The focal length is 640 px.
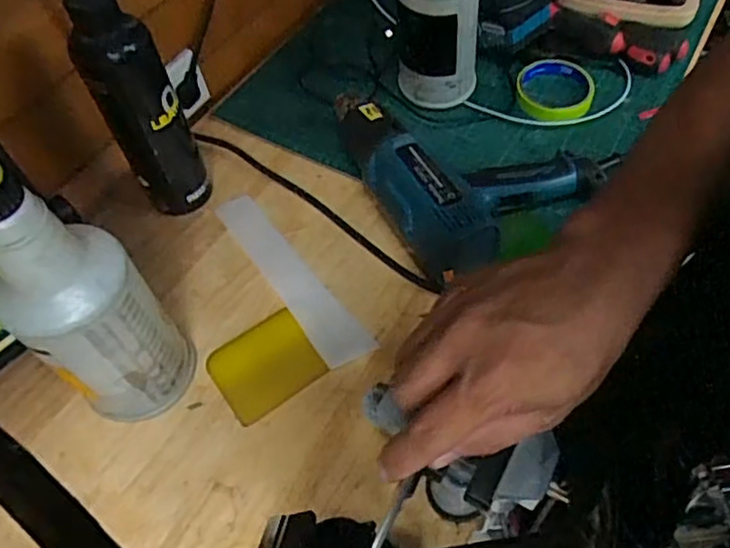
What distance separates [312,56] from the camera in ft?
2.445

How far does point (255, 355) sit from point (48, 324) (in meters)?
0.180

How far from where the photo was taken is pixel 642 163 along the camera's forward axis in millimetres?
337

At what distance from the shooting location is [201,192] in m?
0.635

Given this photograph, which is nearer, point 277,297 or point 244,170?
point 277,297

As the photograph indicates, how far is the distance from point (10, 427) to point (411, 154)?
393 mm

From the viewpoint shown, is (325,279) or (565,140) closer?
(325,279)

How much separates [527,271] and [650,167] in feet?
0.339

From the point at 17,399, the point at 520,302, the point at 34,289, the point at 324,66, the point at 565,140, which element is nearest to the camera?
the point at 520,302

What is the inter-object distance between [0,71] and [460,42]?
406mm

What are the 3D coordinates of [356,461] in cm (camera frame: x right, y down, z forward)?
(-0.3, 14.5, 50.8)

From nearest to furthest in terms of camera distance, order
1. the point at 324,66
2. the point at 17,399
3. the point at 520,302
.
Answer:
the point at 520,302 < the point at 17,399 < the point at 324,66

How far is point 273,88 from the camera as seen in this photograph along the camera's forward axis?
28.48 inches

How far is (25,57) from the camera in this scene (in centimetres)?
58.1

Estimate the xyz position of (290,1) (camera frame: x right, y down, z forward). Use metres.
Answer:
(-0.088, -0.341, 0.804)

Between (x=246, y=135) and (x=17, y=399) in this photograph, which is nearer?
(x=17, y=399)

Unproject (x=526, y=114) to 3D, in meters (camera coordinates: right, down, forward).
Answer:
(0.178, -0.174, 0.673)

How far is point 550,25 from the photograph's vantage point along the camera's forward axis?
0.715m

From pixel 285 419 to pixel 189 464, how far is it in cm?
7.8

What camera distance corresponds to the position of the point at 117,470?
521 millimetres

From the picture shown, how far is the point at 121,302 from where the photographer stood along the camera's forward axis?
1.440ft

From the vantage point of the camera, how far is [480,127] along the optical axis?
0.684 meters

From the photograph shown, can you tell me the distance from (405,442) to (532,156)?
46.0 cm
